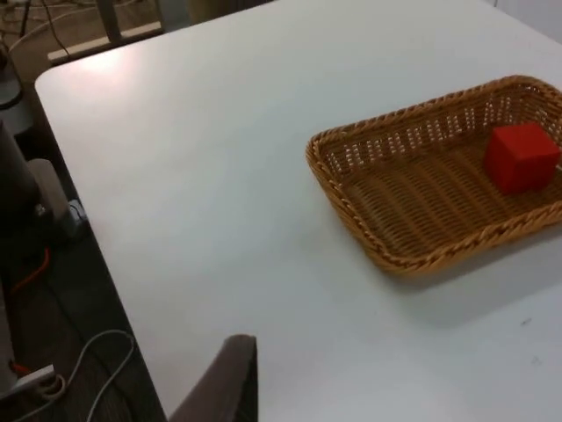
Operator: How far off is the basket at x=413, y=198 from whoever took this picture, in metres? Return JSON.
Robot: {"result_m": 0.573}
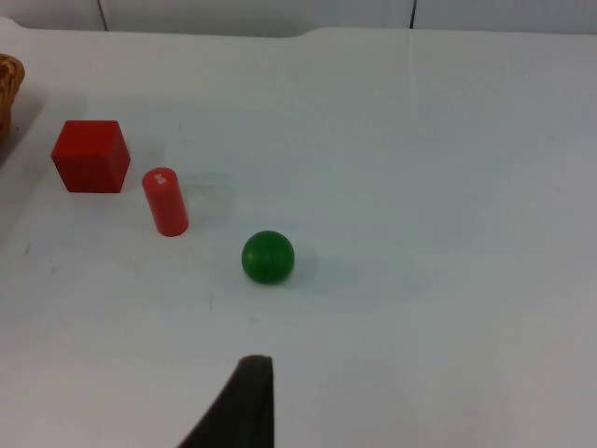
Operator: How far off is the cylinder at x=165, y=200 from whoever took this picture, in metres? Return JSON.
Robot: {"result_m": 0.475}
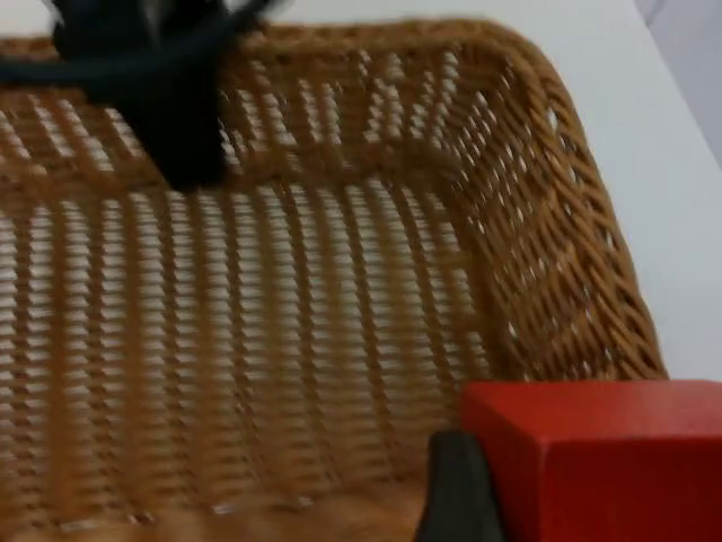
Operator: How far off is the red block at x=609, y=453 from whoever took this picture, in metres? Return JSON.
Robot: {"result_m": 0.095}
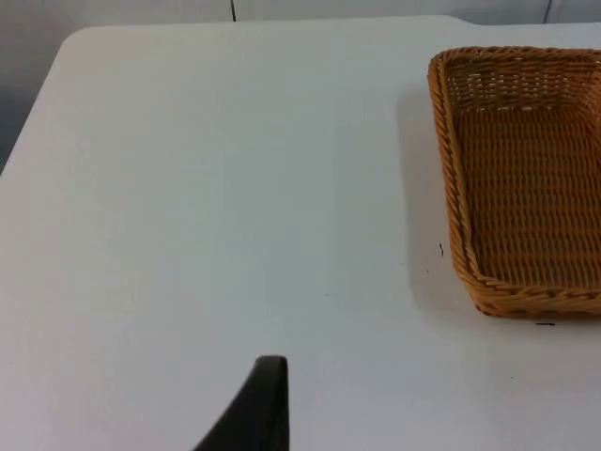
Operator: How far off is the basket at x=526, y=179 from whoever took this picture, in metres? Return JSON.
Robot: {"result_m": 0.534}
